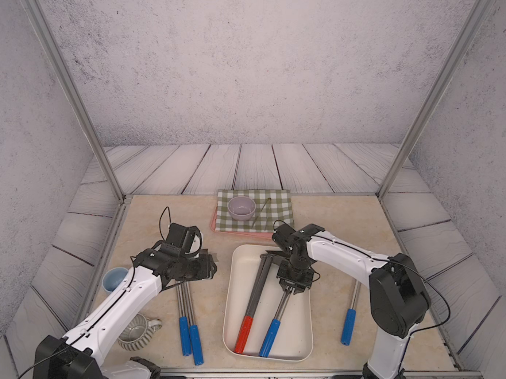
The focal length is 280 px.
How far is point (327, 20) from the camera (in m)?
0.775
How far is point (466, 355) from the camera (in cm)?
82.4
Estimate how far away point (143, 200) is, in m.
1.240
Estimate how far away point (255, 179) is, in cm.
121.2
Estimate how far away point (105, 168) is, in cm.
112.5
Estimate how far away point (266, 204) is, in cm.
118.6
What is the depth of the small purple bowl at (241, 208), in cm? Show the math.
Physical size ≈ 11.1 cm
Edge pixels: (227, 208), (255, 208)
Apparent size = 255 − 227 = 28 px
Distance = focal length × physical size ÷ apparent size = 280 × 11.1 ÷ 28 = 111.0 cm
